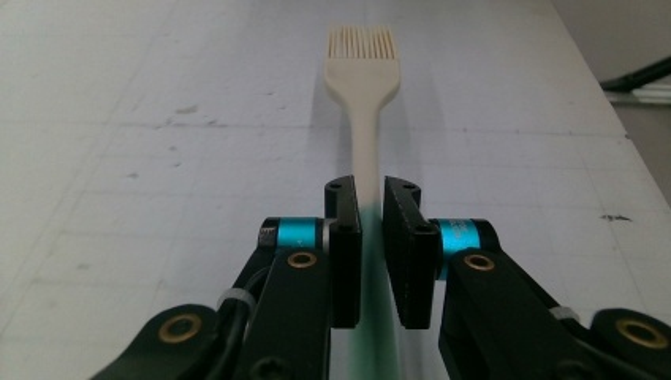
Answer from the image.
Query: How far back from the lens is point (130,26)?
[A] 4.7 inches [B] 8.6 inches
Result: B
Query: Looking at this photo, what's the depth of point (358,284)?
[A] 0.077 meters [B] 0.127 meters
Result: A
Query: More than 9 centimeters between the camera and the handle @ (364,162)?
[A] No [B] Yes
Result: B
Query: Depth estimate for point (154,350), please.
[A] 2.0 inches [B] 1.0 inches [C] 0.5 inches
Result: A
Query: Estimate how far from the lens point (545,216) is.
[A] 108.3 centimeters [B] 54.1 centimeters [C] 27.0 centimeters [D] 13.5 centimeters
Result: D
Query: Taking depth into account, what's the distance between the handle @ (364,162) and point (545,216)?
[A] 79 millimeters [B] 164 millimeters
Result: A
